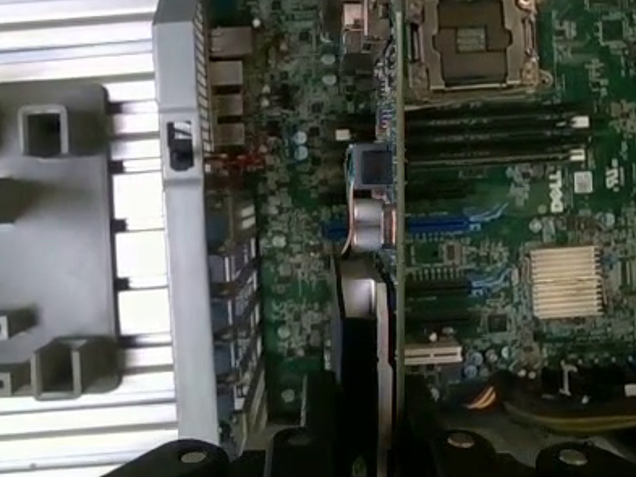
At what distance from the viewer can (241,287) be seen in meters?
0.334

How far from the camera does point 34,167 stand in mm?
420

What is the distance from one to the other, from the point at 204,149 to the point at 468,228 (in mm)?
204

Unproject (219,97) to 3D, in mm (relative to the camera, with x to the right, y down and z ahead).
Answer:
(-60, -85, 384)

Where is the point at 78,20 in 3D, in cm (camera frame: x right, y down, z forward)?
(-16.0, -14.6, 41.8)

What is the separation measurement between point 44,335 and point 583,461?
1.298ft

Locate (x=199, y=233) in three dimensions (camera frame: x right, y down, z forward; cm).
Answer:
(-4.7, -0.2, 25.8)

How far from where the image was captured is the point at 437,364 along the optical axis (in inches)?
16.28

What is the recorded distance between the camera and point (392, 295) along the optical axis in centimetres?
15.2

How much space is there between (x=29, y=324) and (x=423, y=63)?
30.9 centimetres

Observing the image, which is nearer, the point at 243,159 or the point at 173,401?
the point at 243,159

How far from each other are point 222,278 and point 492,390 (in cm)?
18.0

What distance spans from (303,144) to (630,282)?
0.751 ft

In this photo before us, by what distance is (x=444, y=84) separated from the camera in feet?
1.296

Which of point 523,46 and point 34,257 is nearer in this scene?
point 523,46

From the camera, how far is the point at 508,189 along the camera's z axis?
15.98 inches

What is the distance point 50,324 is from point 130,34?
0.200 m

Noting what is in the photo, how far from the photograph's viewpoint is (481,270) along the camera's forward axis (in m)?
0.411

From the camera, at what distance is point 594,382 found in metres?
0.404

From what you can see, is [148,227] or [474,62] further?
[148,227]

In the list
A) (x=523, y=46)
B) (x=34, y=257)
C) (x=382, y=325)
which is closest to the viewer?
(x=382, y=325)

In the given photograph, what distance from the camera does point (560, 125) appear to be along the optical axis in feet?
1.303

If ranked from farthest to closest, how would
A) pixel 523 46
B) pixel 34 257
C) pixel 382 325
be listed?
pixel 34 257 > pixel 523 46 > pixel 382 325
